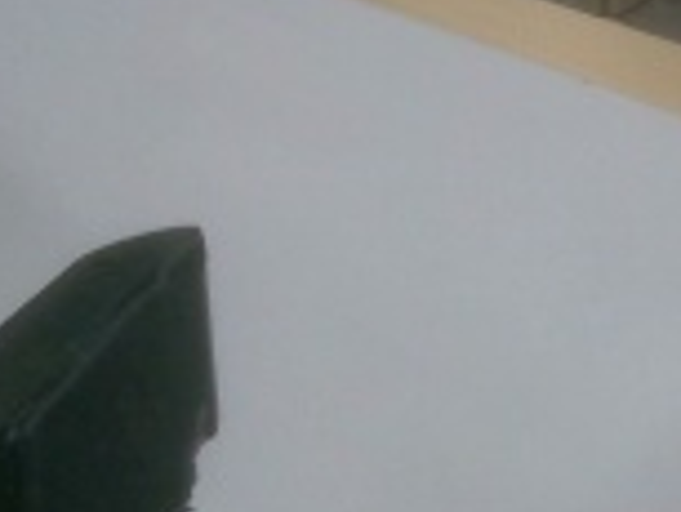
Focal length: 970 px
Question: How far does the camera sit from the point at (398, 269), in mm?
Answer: 355 mm.

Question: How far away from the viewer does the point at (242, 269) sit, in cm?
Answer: 36 cm.

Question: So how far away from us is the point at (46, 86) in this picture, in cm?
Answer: 48 cm.

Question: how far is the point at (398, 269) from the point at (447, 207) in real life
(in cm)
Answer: 4 cm.

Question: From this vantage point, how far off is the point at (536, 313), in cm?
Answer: 33 cm.

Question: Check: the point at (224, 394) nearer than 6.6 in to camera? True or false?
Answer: False.

